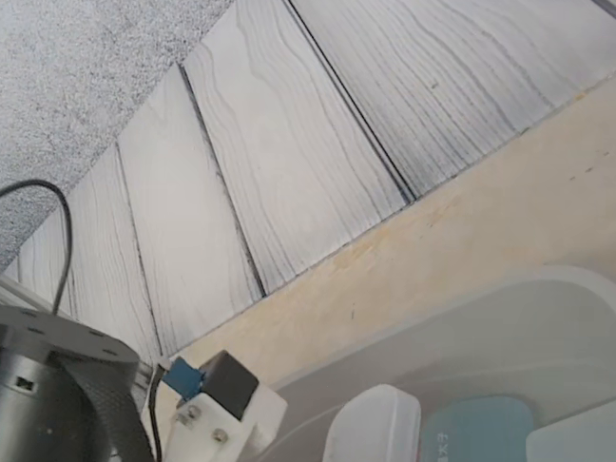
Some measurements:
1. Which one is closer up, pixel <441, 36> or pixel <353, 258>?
Pixel <441, 36>.
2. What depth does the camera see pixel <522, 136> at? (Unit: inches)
23.4 inches.
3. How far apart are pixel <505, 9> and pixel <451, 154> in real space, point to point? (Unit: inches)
4.9 inches.
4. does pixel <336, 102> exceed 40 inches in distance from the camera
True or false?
False.
